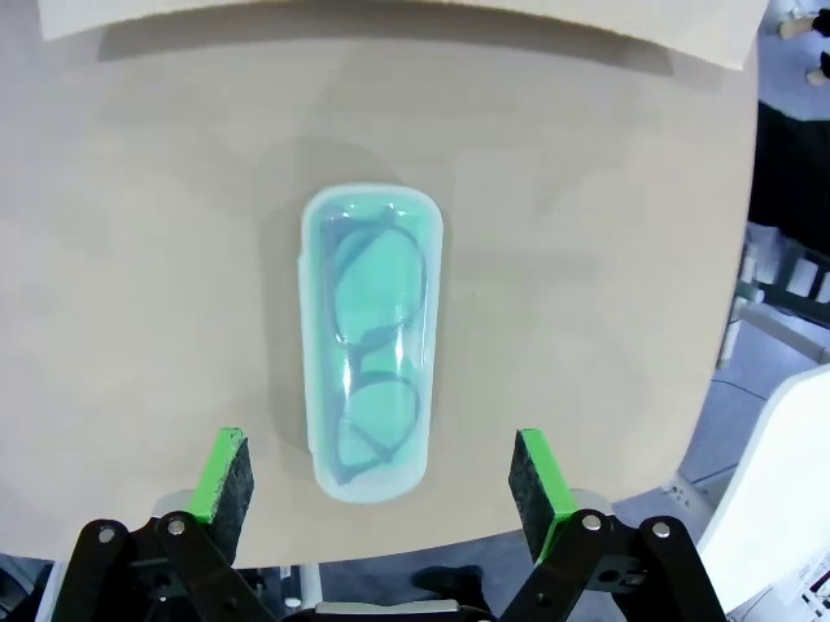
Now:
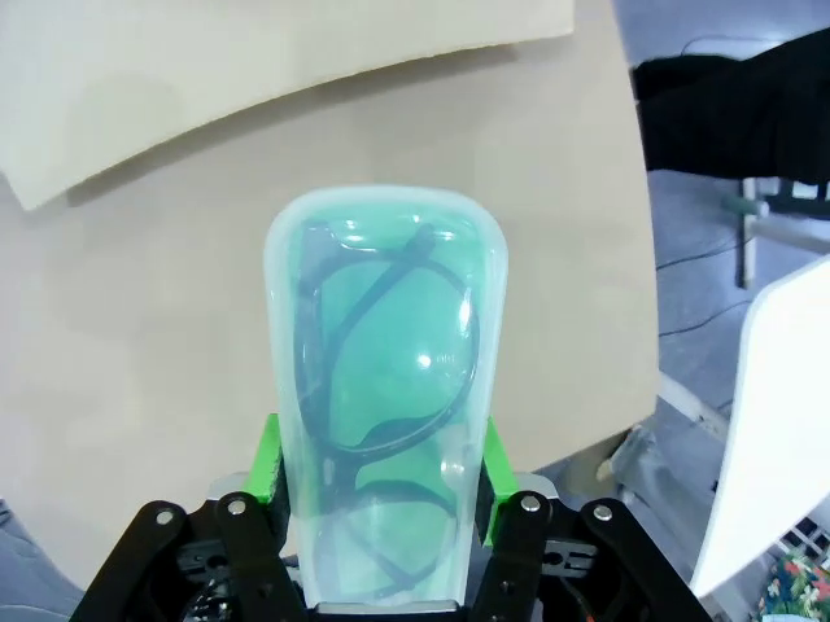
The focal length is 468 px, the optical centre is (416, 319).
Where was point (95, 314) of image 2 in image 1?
[83, 213]
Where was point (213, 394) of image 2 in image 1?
[211, 358]
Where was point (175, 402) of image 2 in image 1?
[158, 356]
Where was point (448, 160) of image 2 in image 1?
[581, 154]
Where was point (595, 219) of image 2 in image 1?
[690, 268]
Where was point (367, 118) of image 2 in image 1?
[513, 73]
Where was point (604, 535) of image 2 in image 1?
on the gripper
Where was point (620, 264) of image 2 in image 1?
[695, 321]
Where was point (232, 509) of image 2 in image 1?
on the gripper
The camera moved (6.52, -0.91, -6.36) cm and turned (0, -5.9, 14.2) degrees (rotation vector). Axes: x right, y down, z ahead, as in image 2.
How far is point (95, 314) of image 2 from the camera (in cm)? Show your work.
In image 1: (83, 213)
Lens distortion: too large to triangulate
Depth ≈ 25.7 cm
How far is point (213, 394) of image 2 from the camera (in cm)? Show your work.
In image 1: (211, 358)
Lens distortion: too large to triangulate
Depth ≈ 29.5 cm
